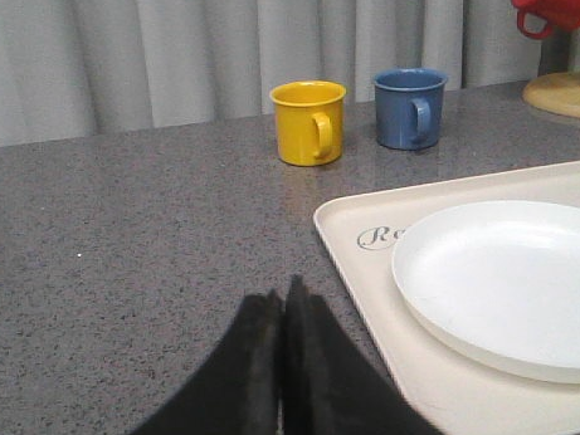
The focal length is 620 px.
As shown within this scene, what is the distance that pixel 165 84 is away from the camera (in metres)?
0.750

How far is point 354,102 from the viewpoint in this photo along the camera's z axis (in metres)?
0.823

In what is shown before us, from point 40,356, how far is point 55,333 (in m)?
0.022

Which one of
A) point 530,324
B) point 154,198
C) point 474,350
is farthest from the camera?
point 154,198

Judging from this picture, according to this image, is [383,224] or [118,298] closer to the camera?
[118,298]

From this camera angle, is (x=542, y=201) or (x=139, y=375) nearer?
(x=139, y=375)

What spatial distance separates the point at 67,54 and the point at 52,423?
0.487m

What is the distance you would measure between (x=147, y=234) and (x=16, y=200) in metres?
0.166

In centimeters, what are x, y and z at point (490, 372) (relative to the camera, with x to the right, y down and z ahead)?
(11.3, 8.8, 35.4)

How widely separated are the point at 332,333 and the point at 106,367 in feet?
1.010

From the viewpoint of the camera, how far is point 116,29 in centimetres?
72.0

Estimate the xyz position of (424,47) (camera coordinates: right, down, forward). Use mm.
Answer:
(178, -226, 814)

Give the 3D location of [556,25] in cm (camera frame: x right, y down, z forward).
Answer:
(30.0, -21.6, 69.5)

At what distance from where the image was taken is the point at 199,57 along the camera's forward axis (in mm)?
743

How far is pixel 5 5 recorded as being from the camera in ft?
2.192

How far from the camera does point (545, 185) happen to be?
1.832ft

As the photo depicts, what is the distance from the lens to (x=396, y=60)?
2.658 ft

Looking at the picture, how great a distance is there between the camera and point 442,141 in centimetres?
67.0

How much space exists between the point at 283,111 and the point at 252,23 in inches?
7.76

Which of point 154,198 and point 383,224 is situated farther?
point 154,198

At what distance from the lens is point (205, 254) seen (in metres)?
0.489

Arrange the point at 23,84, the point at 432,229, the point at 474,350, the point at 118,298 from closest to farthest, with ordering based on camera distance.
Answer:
the point at 474,350
the point at 118,298
the point at 432,229
the point at 23,84

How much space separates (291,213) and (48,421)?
0.267 m
